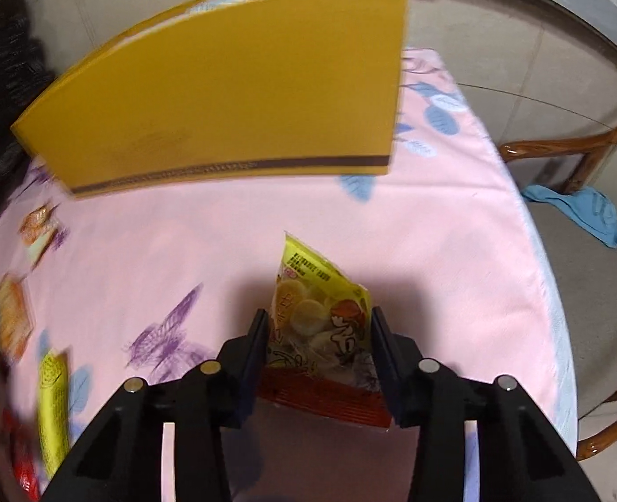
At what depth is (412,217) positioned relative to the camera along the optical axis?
159 millimetres

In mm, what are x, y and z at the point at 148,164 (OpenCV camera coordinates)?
(-123, -65, 175)

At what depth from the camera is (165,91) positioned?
120 millimetres

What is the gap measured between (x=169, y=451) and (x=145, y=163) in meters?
0.195

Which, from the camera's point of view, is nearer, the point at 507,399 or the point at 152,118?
the point at 507,399

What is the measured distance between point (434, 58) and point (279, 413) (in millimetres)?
400

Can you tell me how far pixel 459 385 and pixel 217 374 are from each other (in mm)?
72

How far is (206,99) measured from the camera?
129mm

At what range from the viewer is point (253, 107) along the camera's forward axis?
0.440ft

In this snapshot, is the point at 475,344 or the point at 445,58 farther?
the point at 445,58

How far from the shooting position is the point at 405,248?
0.150 metres

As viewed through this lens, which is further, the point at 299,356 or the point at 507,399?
the point at 299,356

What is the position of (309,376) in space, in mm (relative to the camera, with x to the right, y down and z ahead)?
(0, 51, 104)

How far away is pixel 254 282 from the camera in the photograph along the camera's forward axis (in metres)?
0.151

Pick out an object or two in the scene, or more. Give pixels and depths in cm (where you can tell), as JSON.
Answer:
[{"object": "blue cloth", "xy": [585, 214]}, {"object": "yellow snack bag", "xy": [319, 324], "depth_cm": 10.6}, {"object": "wooden chair", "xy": [595, 304]}]

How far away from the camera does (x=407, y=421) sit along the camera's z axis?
0.208ft

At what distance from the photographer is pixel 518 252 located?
0.136 metres

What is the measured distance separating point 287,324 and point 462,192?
5.68 inches
